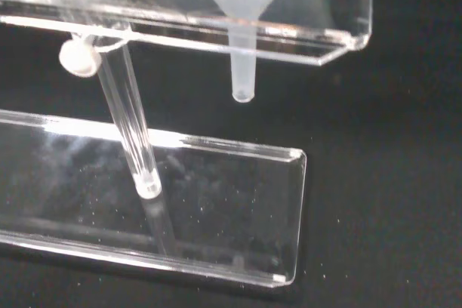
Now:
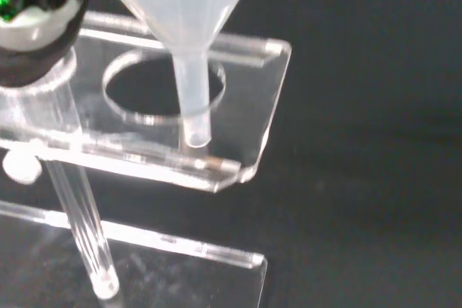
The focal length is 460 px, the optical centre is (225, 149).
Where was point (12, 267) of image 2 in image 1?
[48, 175]
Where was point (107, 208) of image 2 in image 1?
hidden
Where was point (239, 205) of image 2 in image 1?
[271, 101]
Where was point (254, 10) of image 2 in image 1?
out of view
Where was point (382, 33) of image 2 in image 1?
out of view
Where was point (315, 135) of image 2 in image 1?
hidden
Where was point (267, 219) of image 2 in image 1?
[302, 113]
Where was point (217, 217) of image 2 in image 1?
[249, 114]
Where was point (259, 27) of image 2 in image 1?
out of view
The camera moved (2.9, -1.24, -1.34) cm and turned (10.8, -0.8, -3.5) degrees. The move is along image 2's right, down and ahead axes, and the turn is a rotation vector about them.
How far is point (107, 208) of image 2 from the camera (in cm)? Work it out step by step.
Same point in image 1: hidden, so can't triangulate
Depth by eye ≈ 36.2 cm
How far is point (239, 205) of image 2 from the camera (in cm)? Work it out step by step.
Same point in image 1: (271, 101)
Lens distortion: small
Corrected for the turn = (271, 101) rotated by (-10.8, 0.8, 3.5) degrees = (278, 191)
Shift in x = 278 - 239 = 39 px
Pixels from centre = 278 - 225 = 53 px
Depth = (focal length * move right - pixels from centre * move ahead) / shift = (460 * 2.9 - 53 * (-1.34)) / 39 = (1334 - (-71.02)) / 39 = 1405.02 / 39 = 36.0 cm
